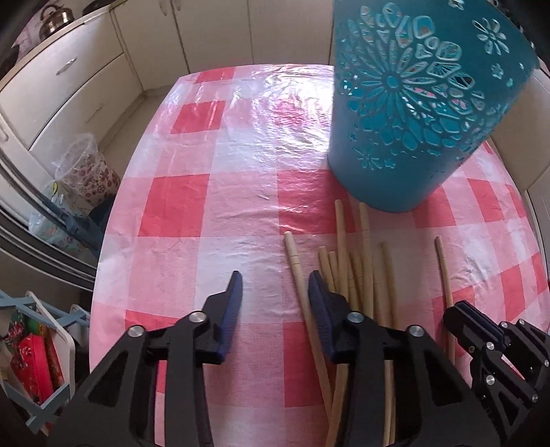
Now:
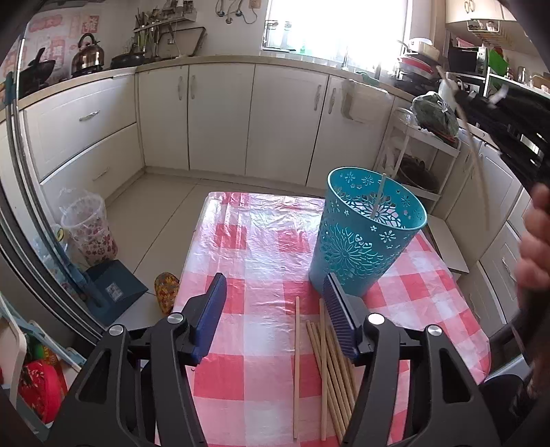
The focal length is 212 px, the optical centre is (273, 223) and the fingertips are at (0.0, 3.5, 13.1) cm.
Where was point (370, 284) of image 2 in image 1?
[444, 177]
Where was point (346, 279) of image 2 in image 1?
[399, 154]
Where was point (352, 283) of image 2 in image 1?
[412, 167]
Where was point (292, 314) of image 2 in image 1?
[291, 233]
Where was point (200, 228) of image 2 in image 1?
[157, 116]
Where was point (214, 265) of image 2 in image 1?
[166, 160]
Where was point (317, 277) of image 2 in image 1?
[342, 161]
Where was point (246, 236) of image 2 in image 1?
[223, 112]
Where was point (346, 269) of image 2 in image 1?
[399, 125]
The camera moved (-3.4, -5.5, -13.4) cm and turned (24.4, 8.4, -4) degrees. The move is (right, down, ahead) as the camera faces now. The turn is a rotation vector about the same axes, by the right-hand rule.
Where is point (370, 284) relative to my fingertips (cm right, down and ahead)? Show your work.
Match in image 1: (444, 177)
Lens distortion: too large to triangulate
Depth ≈ 25.0 cm
Right of the camera ≈ 12.8 cm
Down from the camera ≈ 8.1 cm
Offset = (right, down, depth) - fingertips = (12.8, 8.1, 25.0) - (0.0, 3.5, 13.1) = (12.8, 4.6, 11.9) cm
Would closing now pinch that exact spot? no
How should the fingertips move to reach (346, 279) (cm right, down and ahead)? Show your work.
Match in image 1: (399, 154)
Lens distortion: too large to triangulate
Depth ≈ 24.1 cm
Right of the camera ≈ 8.8 cm
Down from the camera ≈ 6.8 cm
Offset = (right, down, depth) - fingertips = (8.8, 6.8, 24.1) - (0.0, 3.5, 13.1) = (8.8, 3.3, 11.0) cm
Would closing now pinch that exact spot? no
